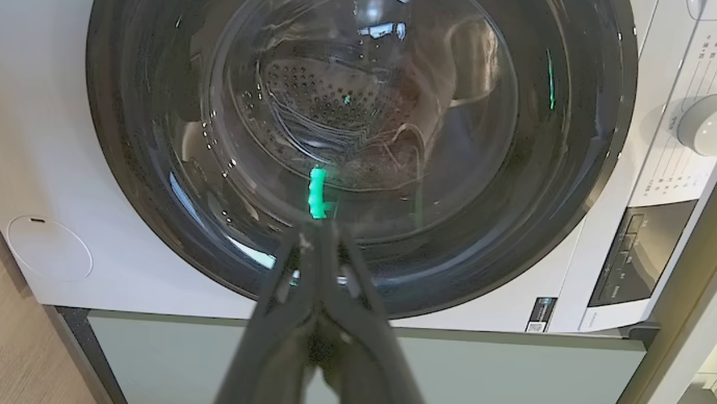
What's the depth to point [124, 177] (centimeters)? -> roughly 49.4 cm
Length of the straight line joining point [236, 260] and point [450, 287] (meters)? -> roughly 0.229 m
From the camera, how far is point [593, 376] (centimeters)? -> roughly 71.1 cm
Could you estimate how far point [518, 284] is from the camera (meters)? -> roughly 0.596 m
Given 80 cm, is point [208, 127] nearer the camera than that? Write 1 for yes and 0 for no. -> 1
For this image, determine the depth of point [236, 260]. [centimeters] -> roughly 54.5 cm
